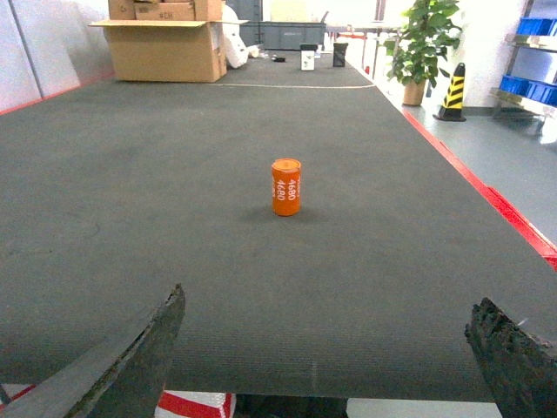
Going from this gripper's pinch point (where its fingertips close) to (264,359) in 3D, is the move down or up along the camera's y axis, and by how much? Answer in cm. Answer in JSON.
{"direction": "down", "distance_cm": 12.3}

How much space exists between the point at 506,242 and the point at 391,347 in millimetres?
280

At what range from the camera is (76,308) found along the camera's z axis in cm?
38.9

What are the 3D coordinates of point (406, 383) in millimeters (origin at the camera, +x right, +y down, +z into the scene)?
(126, 168, 347)

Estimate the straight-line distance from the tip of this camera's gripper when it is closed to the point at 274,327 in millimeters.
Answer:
286

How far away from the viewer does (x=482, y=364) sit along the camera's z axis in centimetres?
9.0

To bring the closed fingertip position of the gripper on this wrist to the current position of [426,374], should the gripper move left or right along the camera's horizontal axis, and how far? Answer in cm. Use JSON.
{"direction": "right", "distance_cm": 13.7}

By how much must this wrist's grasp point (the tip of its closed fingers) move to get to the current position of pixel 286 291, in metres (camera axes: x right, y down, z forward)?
(-0.003, 0.065, 0.308)

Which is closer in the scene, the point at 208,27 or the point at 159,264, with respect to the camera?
the point at 159,264

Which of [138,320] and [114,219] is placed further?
[114,219]

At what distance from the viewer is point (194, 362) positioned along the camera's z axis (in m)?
0.354

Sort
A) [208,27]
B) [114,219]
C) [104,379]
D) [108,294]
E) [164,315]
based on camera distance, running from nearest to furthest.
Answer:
[104,379] → [164,315] → [108,294] → [114,219] → [208,27]

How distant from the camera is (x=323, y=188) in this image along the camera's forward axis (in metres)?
0.652

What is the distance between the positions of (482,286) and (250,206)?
35.6 centimetres

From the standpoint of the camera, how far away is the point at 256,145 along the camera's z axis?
0.857m

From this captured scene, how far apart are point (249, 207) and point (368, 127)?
57.3 centimetres

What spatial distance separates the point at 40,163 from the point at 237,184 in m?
0.449

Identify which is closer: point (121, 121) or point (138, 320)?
point (138, 320)

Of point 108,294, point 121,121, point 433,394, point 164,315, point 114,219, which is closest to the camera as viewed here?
point 164,315

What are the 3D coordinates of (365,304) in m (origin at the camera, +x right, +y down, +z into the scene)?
(0.095, 0.099, 0.393)

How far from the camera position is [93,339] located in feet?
1.187

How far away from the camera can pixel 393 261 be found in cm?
46.0

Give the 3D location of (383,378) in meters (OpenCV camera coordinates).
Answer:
(0.103, 0.163, 0.347)

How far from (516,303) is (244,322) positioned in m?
0.312

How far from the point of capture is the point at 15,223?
53.8 centimetres

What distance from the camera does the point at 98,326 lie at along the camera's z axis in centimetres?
37.1

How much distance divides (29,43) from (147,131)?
2.503 ft
